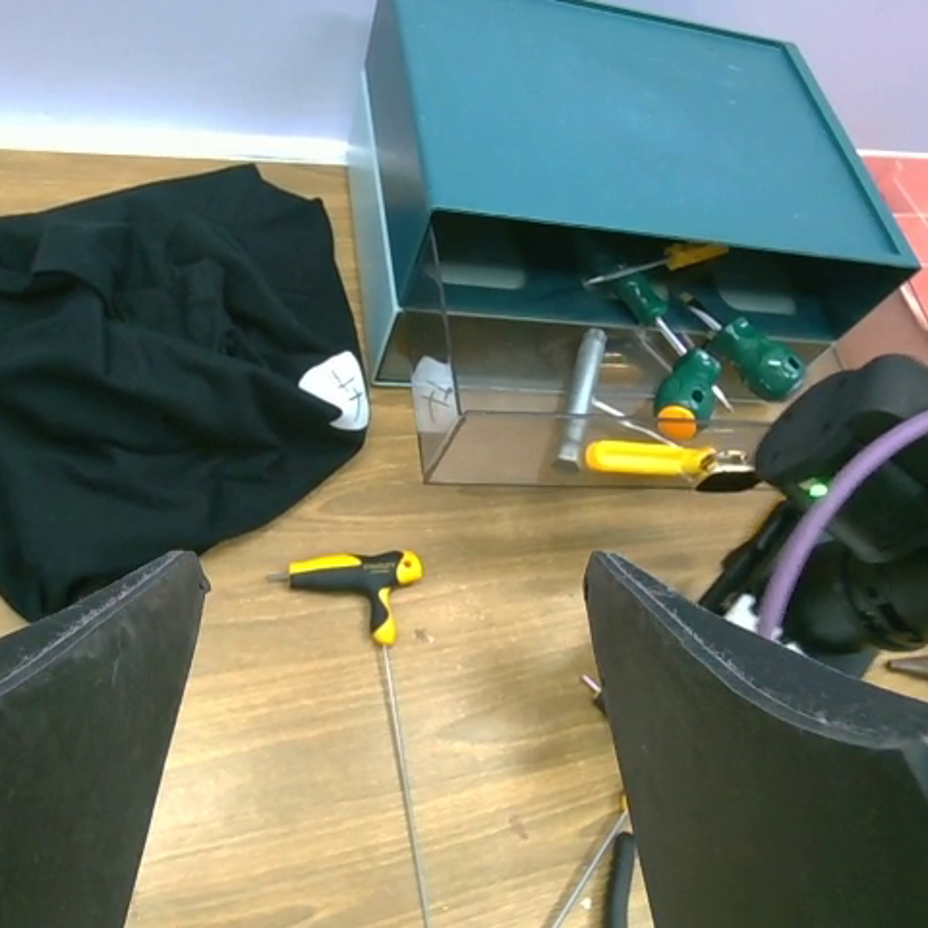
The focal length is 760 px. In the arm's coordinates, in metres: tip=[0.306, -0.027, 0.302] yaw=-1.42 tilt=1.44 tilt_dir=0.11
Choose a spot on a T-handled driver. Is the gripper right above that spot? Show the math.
T-handled driver: pixel (360, 569)
Going straight down, the gripper lands at: (267, 797)
Error right in the image ~ 0.040 m
Error up in the image ~ 0.121 m
Image right, in the arm's axes = (cos(yaw), sin(yaw)) = (cos(-1.42), sin(-1.42)) = (0.150, -0.989)
Image up, in the arm's axes = (-sin(yaw), cos(yaw)) = (0.989, 0.150)
Move = error right * image right + error up * image up = 0.040 * (0.150, -0.989) + 0.121 * (0.989, 0.150) = (0.126, -0.021) m
Target = tip + move = (0.306, -0.027) + (0.126, -0.021) = (0.432, -0.048) m
Distance to move = sqrt(0.126**2 + (-0.021)**2) = 0.128 m
Lined up (within 0.02 m)? 0.128 >= 0.02, so no
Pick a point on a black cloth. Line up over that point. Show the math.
Black cloth: pixel (89, 406)
Going straight down, the gripper lands at: (267, 797)
Error right in the image ~ -0.116 m
Error up in the image ~ 0.180 m
Image right, in the arm's axes = (cos(yaw), sin(yaw)) = (cos(-1.42), sin(-1.42)) = (0.150, -0.989)
Image up, in the arm's axes = (-sin(yaw), cos(yaw)) = (0.989, 0.150)
Move = error right * image right + error up * image up = -0.116 * (0.150, -0.989) + 0.180 * (0.989, 0.150) = (0.161, 0.142) m
Target = tip + move = (0.306, -0.027) + (0.161, 0.142) = (0.467, 0.115) m
Distance to move = sqrt(0.161**2 + 0.142**2) = 0.215 m
Lined up to begin with (within 0.02 m)? 0.215 >= 0.02, so no
